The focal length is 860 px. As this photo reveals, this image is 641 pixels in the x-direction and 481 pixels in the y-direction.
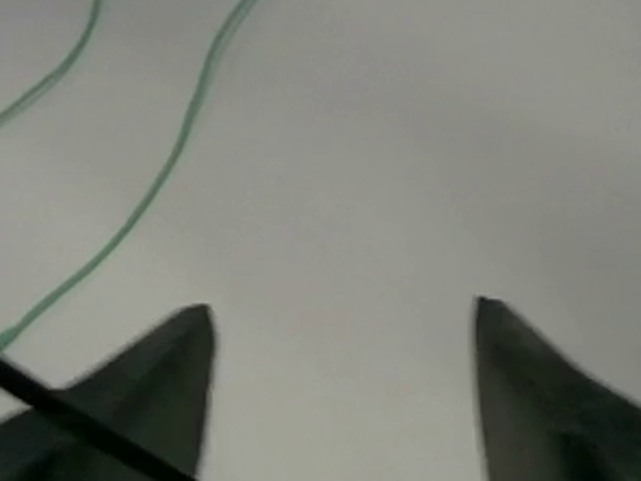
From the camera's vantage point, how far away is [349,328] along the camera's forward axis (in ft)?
1.118

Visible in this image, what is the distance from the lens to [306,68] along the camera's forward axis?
1.357 feet

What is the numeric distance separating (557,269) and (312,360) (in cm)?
10.2

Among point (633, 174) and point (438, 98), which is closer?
point (633, 174)

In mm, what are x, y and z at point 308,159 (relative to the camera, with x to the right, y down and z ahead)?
(-5, -37, 388)

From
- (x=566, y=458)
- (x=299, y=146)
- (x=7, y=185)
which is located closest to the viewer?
(x=566, y=458)

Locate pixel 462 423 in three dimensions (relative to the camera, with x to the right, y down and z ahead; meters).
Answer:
(0.051, 0.065, 0.303)

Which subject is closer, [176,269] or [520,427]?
[520,427]

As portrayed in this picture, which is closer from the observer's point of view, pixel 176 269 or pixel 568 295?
pixel 568 295

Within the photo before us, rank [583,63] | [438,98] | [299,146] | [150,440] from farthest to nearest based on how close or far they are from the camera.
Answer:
1. [299,146]
2. [438,98]
3. [583,63]
4. [150,440]

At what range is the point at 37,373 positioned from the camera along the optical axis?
40.7 centimetres

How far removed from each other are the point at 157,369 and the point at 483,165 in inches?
9.97

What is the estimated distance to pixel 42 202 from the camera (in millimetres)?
458

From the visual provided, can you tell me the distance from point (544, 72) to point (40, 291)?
0.859 ft

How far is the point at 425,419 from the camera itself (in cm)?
30.9

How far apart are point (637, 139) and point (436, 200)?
8.2cm

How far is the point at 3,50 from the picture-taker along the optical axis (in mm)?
539

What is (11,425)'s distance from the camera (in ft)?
0.310

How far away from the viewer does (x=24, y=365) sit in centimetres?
41.3

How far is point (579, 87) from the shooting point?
33.9cm

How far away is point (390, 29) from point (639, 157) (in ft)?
0.457

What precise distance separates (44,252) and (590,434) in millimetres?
393

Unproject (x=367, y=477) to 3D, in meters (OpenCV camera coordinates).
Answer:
(0.017, 0.085, 0.310)
